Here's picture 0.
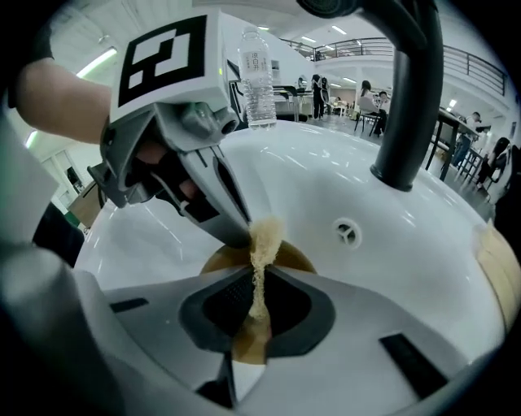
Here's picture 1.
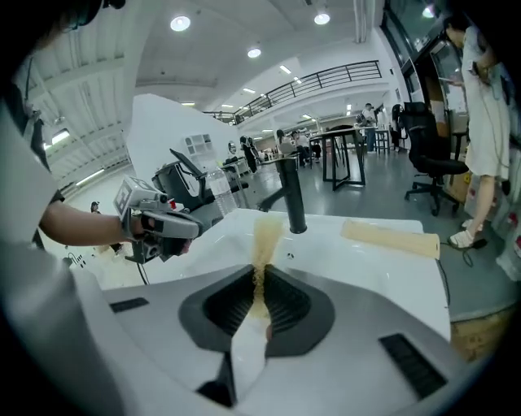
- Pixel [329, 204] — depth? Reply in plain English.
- Estimated at 130.9 cm.
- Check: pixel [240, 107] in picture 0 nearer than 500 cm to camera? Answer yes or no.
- yes
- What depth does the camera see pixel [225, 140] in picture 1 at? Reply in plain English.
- 450.3 cm.
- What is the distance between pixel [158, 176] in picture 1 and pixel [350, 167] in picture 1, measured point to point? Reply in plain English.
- They're about 384.5 cm apart.
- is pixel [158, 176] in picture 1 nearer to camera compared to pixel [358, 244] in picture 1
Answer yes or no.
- no
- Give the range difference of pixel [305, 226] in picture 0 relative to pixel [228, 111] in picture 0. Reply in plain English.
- 4.2 cm more distance.
